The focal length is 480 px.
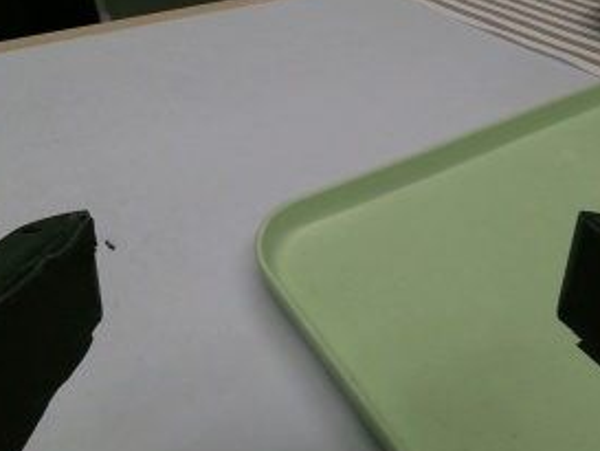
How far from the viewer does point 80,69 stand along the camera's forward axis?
1.231 feet

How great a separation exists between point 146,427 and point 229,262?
7.7 cm

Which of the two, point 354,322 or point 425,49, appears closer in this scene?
point 354,322

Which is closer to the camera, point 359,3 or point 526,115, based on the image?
point 526,115

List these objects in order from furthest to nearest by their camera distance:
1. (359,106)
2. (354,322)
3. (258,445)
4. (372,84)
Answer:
(372,84)
(359,106)
(354,322)
(258,445)

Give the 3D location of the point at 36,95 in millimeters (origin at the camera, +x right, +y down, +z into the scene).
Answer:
(-193, -95, 344)

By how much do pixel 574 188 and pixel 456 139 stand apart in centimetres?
6.4

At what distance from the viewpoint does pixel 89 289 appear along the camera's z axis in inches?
3.43

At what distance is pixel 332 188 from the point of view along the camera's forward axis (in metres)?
0.228

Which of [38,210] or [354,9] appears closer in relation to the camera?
[38,210]

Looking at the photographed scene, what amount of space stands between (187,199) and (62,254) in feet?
0.560

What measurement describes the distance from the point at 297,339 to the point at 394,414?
44mm

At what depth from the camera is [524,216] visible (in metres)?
0.227

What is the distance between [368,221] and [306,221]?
29 mm

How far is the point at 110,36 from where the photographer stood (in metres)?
0.429

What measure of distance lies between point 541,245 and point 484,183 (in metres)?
0.047

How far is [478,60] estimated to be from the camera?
37.4cm

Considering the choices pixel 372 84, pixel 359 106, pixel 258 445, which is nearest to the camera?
pixel 258 445

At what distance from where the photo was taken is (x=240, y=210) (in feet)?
0.786

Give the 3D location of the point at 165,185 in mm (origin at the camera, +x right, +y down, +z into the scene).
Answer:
(-72, -21, 256)

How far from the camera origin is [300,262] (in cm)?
20.7

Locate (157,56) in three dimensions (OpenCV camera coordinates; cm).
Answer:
(-11.8, -14.0, 39.2)

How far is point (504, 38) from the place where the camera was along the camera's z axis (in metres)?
0.412
